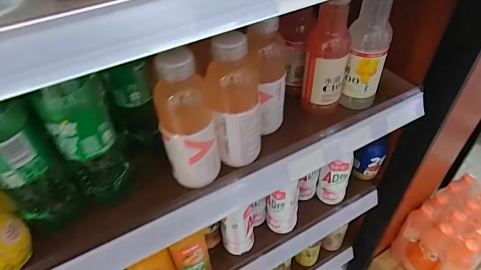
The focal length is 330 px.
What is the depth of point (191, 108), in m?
0.36
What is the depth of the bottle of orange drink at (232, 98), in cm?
42.2
